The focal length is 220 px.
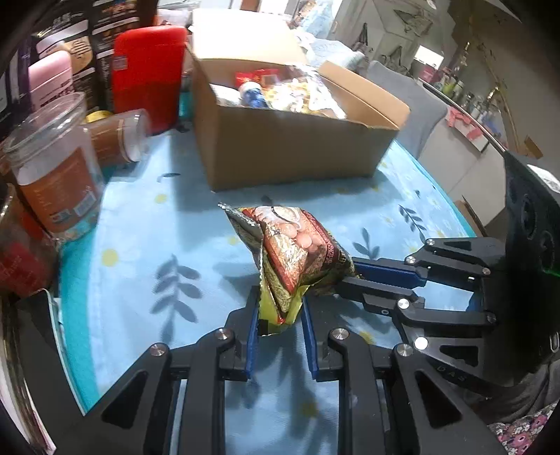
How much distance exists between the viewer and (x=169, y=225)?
16.5cm

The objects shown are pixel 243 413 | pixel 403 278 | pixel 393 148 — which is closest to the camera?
pixel 243 413

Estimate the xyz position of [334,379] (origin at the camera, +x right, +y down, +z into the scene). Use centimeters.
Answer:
(2.1, 5.4, 6.6)

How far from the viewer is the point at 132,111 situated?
0.15 m

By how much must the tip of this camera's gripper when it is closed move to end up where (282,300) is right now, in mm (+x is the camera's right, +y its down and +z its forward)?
(2, -7, -39)

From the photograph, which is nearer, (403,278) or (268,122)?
(403,278)

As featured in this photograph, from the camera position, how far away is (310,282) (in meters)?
0.11

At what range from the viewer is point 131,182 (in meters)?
0.18

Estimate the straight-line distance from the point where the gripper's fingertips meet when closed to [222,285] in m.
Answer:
0.04

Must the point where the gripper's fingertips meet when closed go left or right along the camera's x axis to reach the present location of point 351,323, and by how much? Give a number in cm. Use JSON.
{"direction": "right", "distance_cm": 5.8}

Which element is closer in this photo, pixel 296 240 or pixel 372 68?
pixel 296 240

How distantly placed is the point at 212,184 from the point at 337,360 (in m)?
0.17

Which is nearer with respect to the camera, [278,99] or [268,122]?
[268,122]

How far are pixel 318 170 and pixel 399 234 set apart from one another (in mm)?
125

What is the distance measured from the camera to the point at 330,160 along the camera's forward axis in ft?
0.72

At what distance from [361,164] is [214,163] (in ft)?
0.60

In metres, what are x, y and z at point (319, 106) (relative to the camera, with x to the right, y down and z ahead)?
(0.056, -0.182, 0.258)

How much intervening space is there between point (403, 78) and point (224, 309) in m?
1.21

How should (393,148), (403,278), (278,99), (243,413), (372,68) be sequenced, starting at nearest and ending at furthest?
(243,413)
(403,278)
(278,99)
(393,148)
(372,68)

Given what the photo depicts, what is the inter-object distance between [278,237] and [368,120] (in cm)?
27.2

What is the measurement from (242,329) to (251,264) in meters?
0.09

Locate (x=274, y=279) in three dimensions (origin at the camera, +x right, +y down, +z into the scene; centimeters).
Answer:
(-0.2, 1.9, 9.6)

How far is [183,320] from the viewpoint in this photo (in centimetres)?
12.7

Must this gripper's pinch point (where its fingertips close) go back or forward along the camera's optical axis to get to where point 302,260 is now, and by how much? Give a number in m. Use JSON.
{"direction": "back", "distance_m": 0.027}

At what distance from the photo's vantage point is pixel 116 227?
0.15 meters

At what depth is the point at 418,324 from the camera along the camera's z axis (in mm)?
90

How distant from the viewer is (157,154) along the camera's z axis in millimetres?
210
